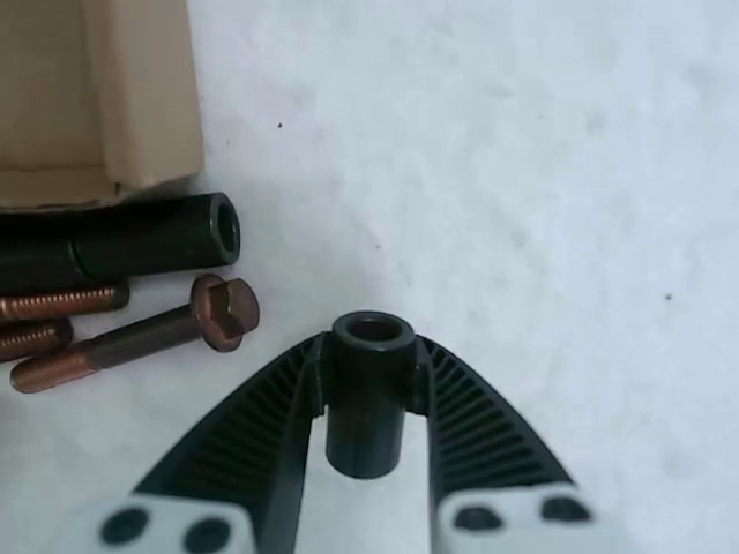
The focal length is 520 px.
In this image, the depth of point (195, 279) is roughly 13.0cm.
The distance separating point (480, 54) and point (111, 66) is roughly 7.7cm.
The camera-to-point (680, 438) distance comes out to 14.6cm.
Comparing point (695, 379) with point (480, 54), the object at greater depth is point (695, 379).
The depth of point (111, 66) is 9.4cm.
